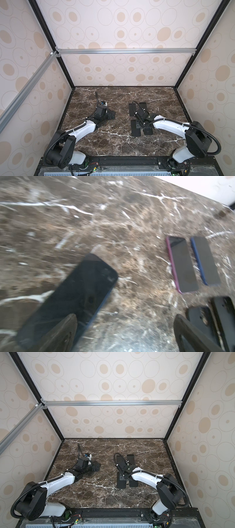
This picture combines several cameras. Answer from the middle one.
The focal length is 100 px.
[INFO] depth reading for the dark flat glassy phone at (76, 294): 16.2 centimetres.
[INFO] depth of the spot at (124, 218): 24.9 centimetres.
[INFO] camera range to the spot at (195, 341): 6.3 centimetres.
